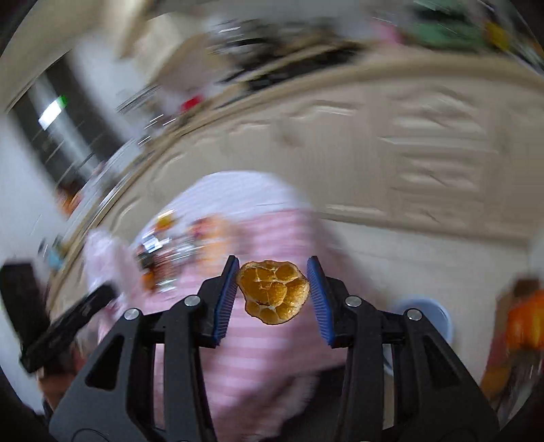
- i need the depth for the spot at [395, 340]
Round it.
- The camera is separated from the spot at [395, 340] by 6 cm.
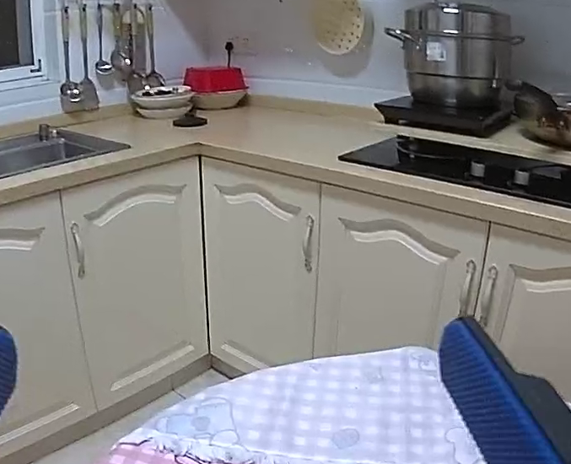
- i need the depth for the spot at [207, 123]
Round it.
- The camera is separated from the spot at [207, 123] by 165 cm.
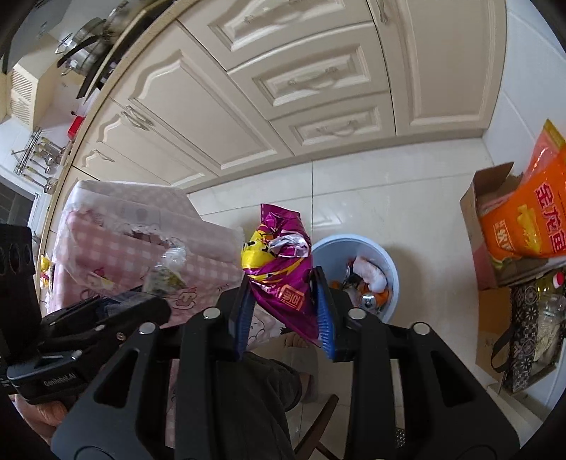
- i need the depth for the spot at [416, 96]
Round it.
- The camera is separated from the spot at [416, 96] by 50 cm.
